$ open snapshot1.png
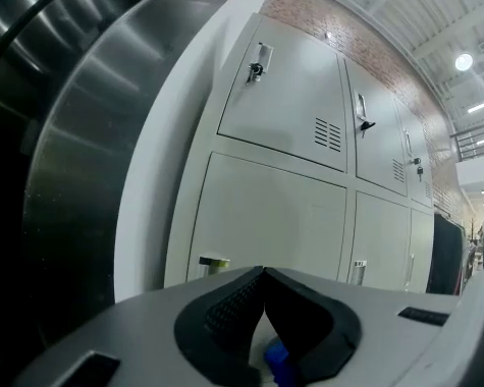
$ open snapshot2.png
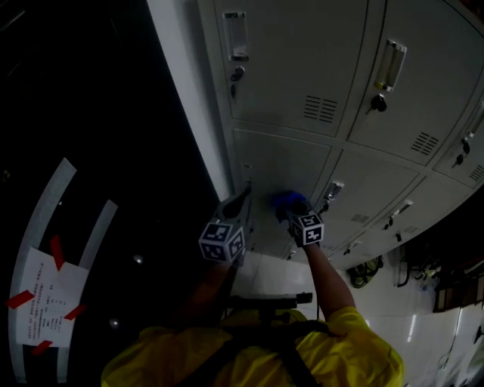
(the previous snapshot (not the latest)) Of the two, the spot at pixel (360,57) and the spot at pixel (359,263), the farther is the spot at pixel (360,57).
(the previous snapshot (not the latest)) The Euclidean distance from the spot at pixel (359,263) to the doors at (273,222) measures 0.22 m.
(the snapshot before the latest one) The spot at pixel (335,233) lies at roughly 0.24 m from the camera.
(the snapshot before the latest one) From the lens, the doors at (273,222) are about 0.23 m away.
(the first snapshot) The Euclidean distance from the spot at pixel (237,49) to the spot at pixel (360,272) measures 0.54 m.
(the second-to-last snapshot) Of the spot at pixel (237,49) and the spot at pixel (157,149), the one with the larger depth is the spot at pixel (237,49).
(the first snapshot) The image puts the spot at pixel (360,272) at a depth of 0.24 m.
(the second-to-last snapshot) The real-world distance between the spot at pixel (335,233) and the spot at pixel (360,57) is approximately 1.99 m.
